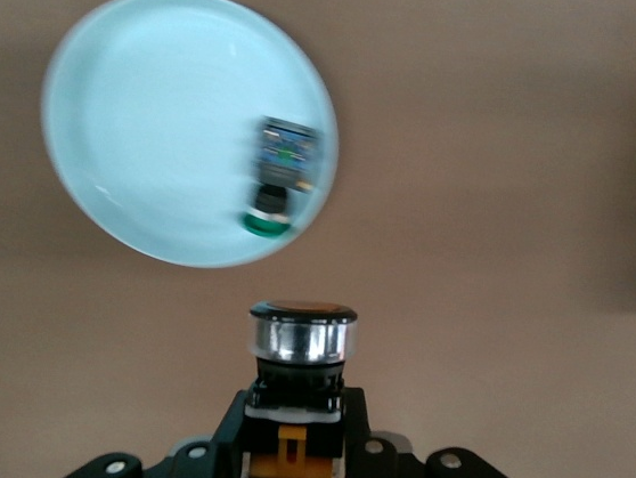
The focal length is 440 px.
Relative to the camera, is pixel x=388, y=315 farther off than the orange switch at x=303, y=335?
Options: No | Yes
Yes
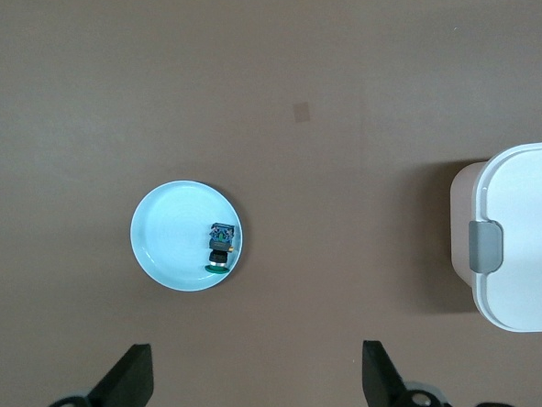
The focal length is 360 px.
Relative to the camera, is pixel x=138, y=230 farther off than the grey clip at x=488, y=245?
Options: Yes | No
Yes
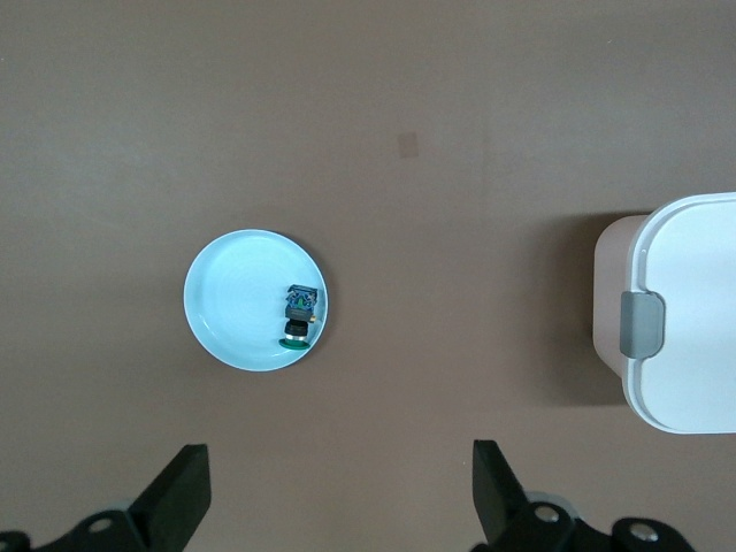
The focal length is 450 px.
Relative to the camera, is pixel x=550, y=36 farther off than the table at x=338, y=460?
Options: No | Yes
No
